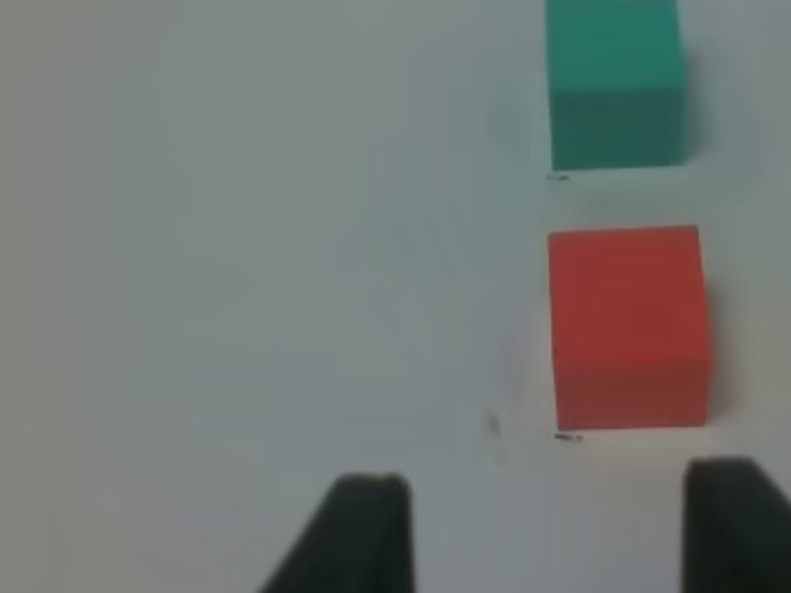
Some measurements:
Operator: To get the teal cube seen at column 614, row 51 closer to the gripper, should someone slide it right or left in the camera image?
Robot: left
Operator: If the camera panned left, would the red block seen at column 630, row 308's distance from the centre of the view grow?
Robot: yes
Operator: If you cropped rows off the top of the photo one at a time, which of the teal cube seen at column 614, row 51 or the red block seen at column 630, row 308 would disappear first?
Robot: the teal cube
